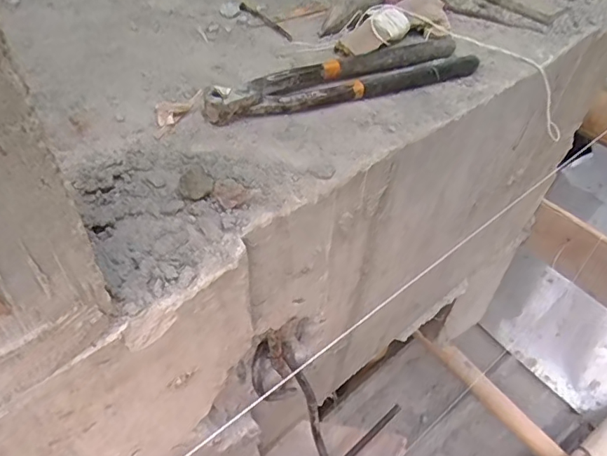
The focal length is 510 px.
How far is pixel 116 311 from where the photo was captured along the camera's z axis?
0.24 meters

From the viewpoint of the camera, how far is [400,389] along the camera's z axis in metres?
1.73

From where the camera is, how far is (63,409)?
23.9cm

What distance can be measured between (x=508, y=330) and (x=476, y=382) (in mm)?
223

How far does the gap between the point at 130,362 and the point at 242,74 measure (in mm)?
236

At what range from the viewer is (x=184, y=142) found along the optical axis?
331 millimetres

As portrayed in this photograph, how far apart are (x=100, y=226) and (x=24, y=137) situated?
124 millimetres

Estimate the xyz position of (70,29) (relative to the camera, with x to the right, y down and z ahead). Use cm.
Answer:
(-19.6, -16.7, 42.7)

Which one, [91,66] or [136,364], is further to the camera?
[91,66]

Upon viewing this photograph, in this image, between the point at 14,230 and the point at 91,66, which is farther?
the point at 91,66

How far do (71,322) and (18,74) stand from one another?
0.358 feet

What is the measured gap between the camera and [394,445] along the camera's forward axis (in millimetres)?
616

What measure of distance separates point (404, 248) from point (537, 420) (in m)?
1.37

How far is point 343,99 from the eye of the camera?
1.199 ft

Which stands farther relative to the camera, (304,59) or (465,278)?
(465,278)

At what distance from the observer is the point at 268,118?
1.160 ft

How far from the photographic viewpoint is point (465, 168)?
46.0 cm

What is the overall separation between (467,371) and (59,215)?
5.026 ft

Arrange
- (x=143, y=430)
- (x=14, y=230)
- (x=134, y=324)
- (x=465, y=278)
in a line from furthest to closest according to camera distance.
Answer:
(x=465, y=278) → (x=143, y=430) → (x=134, y=324) → (x=14, y=230)

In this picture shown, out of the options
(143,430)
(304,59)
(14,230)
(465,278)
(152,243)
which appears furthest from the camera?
(465,278)

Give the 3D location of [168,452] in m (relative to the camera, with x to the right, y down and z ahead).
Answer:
(-0.091, 0.152, 0.343)

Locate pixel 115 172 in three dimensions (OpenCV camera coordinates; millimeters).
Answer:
(-112, -33, 303)

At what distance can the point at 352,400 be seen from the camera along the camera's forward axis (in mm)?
1717
